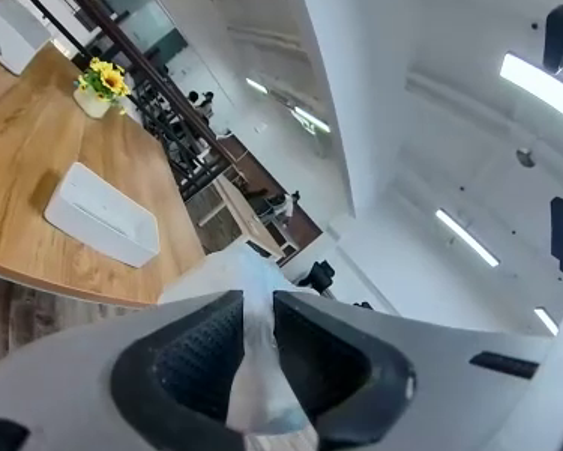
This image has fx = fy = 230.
Do you have the white container in sight? Reply YES or NO.
=> YES
